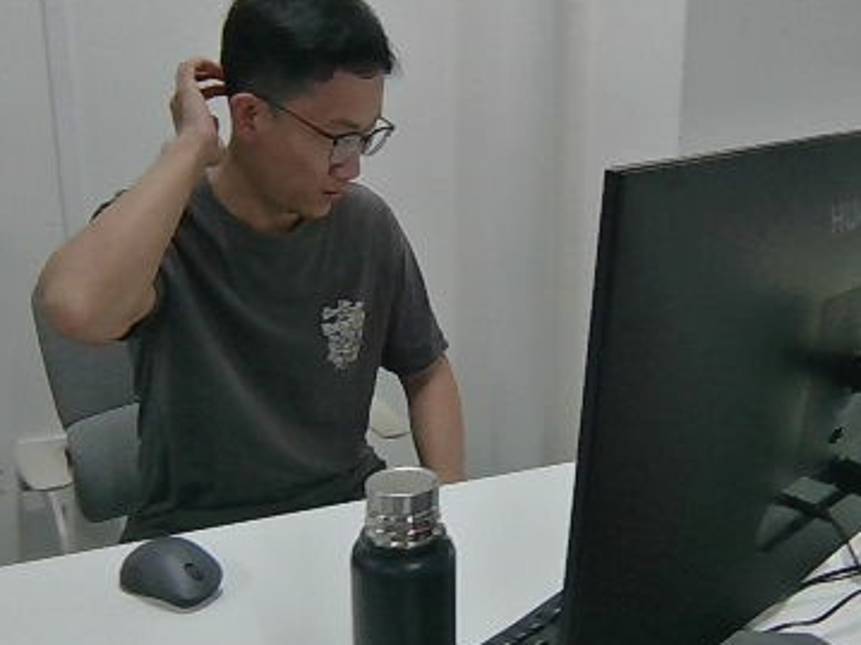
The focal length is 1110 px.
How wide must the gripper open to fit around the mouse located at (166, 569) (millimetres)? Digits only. 67
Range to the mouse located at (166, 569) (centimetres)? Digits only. 101.7
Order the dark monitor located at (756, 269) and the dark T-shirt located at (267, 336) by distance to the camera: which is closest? dark monitor
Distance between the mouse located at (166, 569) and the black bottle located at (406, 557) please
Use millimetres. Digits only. 407
